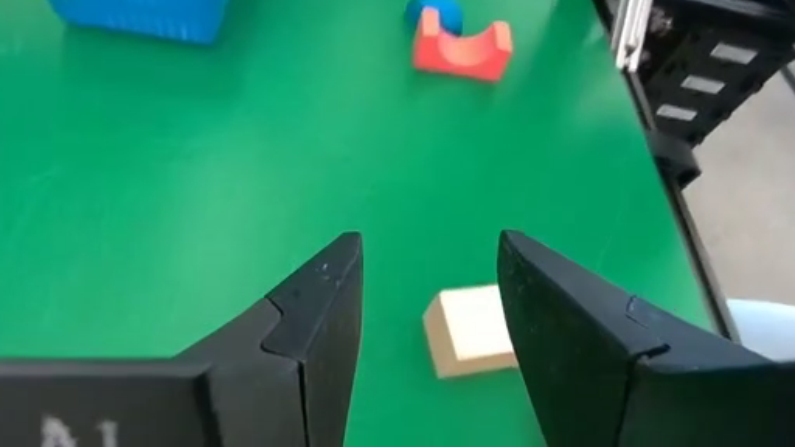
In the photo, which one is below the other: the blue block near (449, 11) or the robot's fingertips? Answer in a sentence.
In the photo, the robot's fingertips are below the blue block near (449, 11).
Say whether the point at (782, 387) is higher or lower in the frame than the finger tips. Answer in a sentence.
The point at (782, 387) is lower in the frame.
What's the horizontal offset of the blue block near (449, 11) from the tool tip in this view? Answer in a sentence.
Centering the tool tip on the blue block near (449, 11) calls for a sideways translation of 0.037 m right.
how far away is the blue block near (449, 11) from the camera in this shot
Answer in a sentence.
Measured from the camera, the blue block near (449, 11) is 0.352 m away.
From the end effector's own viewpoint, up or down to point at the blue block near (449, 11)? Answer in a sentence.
Going by the hand-eye camera, the hand must shift toward the blue block near (449, 11) up.
